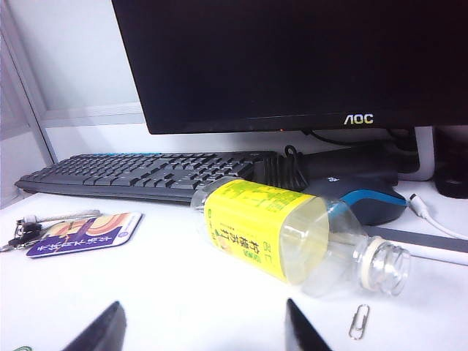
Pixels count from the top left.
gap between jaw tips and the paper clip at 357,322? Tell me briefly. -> roughly 14.6 centimeters
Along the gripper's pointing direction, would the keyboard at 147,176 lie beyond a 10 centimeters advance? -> Yep.
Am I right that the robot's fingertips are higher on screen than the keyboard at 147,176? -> Nope.
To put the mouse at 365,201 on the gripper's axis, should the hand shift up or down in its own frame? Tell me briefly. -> It's down.
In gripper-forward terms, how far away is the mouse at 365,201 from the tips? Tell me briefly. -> Close to 16.1 centimeters.
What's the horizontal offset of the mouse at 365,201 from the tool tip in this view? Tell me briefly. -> For the mouse at 365,201: 11.0 centimeters right.
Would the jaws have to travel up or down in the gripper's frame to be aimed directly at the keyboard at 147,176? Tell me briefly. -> Go down.
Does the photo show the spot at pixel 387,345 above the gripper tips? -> Nope.
